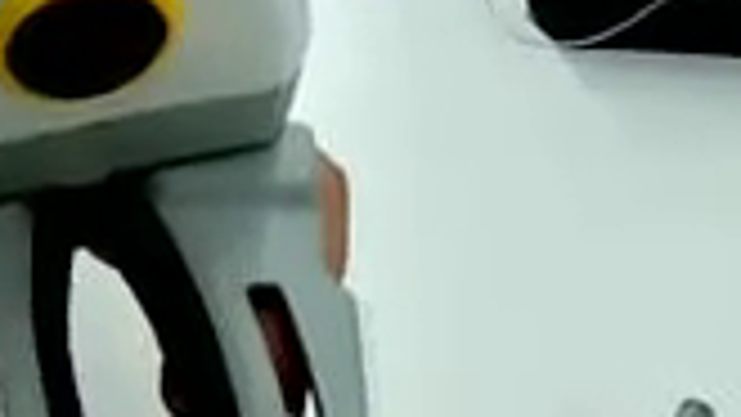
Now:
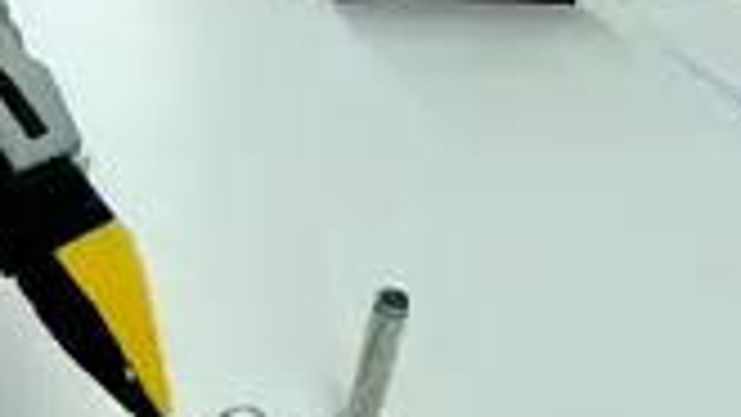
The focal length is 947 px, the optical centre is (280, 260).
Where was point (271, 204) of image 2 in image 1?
[523, 278]
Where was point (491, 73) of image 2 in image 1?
[728, 137]
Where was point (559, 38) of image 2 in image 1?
out of view
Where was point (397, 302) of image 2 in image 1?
out of view
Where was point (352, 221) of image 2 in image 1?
[609, 302]
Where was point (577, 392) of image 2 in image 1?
out of view
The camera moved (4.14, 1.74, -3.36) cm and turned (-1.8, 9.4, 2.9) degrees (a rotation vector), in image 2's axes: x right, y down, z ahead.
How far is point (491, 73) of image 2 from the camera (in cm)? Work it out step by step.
Match in image 1: (728, 137)
Lens distortion: too large to triangulate
Depth ~ 59.7 cm
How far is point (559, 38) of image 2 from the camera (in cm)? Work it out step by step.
Match in image 1: out of view, so can't triangulate
Depth ~ 68.0 cm
